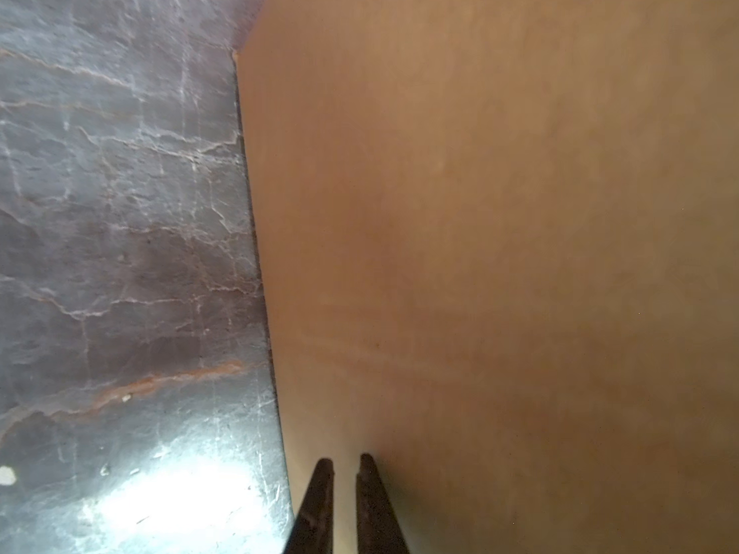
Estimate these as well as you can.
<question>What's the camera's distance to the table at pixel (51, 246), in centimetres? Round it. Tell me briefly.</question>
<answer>It's about 11 cm away.</answer>
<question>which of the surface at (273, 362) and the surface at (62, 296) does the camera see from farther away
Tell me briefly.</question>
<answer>It's the surface at (273, 362).</answer>
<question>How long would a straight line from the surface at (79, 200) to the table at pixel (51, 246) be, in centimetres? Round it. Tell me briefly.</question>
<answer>roughly 2 cm</answer>
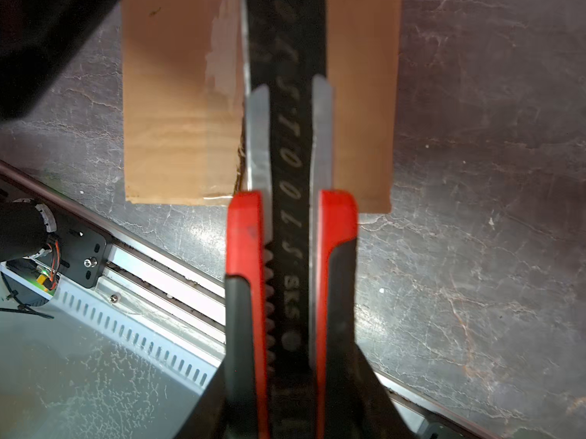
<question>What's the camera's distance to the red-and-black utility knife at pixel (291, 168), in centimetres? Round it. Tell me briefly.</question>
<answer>It's about 6 cm away.</answer>
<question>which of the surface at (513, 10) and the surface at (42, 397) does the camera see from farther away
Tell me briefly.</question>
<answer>It's the surface at (42, 397).</answer>
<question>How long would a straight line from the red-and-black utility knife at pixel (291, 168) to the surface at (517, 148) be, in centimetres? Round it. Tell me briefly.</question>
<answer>roughly 30 cm</answer>
